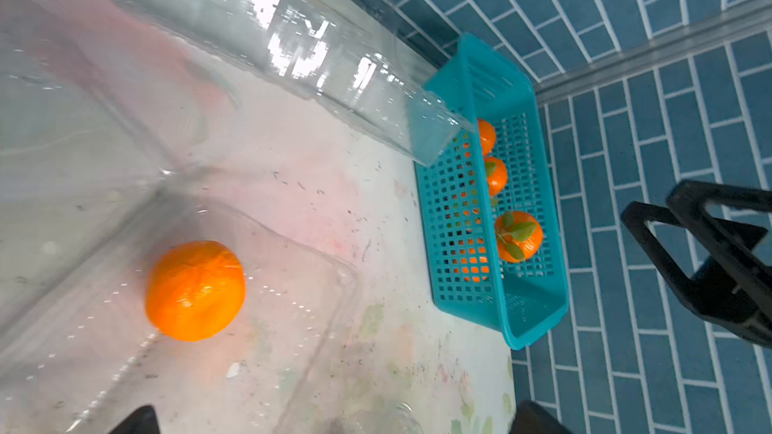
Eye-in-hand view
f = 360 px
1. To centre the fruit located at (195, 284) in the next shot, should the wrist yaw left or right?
left
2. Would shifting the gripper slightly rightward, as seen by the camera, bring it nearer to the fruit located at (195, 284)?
no
